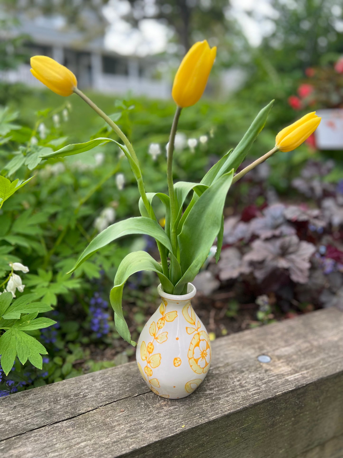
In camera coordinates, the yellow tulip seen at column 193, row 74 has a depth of 36 cm.
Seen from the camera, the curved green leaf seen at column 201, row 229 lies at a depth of 42 cm.
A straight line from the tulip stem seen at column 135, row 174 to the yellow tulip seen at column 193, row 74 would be 12 cm long.
